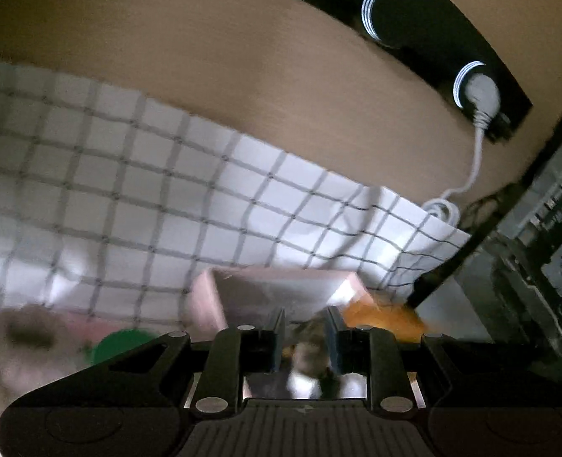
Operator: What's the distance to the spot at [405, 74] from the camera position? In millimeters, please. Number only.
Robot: 286
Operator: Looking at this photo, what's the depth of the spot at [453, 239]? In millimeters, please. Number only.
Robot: 398
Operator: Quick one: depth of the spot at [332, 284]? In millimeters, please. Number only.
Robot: 400
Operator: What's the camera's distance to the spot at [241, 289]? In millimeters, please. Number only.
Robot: 308
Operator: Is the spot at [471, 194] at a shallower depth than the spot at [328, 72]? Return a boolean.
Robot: False
